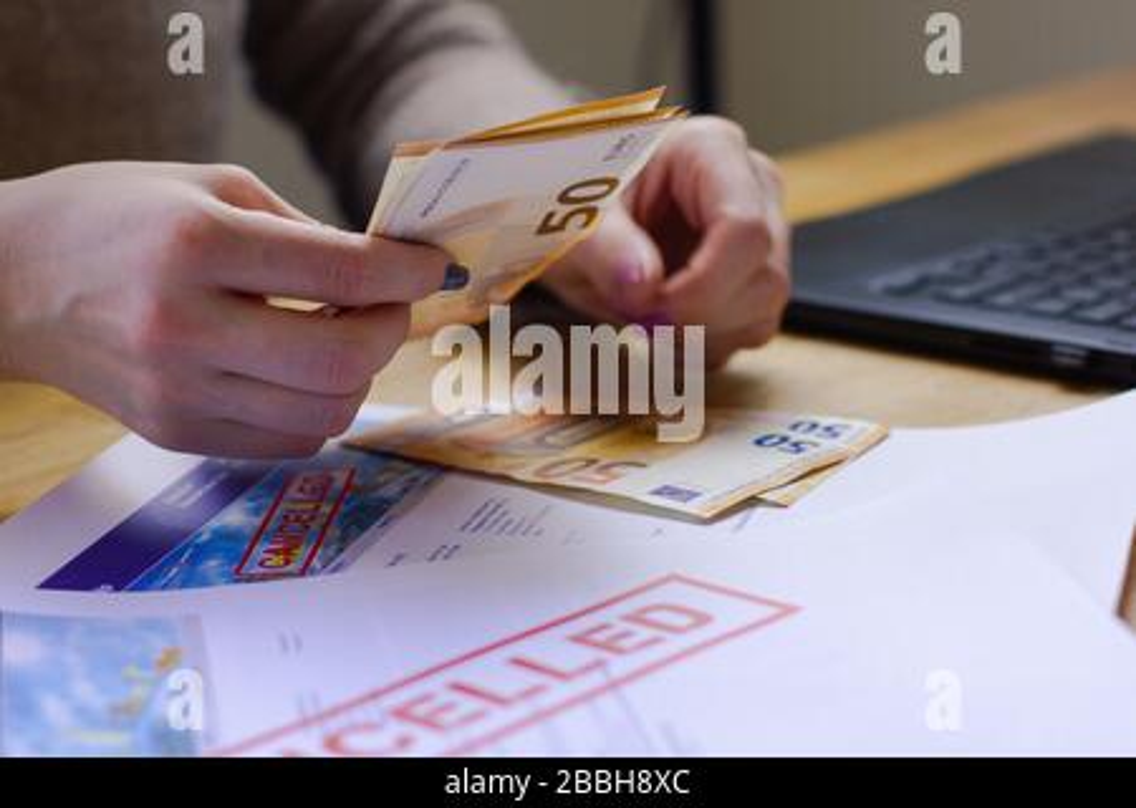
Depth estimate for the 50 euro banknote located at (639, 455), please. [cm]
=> The camera sees the 50 euro banknote located at (639, 455) at a depth of 59.6 centimetres.
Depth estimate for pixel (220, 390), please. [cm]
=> The camera sees pixel (220, 390) at a depth of 56.0 centimetres.
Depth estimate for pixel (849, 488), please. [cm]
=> The camera sees pixel (849, 488) at a depth of 56.7 centimetres.
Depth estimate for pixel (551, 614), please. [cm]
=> The camera sees pixel (551, 614) at a depth of 49.9 centimetres.
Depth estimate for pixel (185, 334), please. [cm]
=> The camera sees pixel (185, 334) at a depth of 54.8 centimetres.
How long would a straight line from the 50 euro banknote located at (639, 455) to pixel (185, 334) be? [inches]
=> The distance from the 50 euro banknote located at (639, 455) to pixel (185, 334) is 4.7 inches.
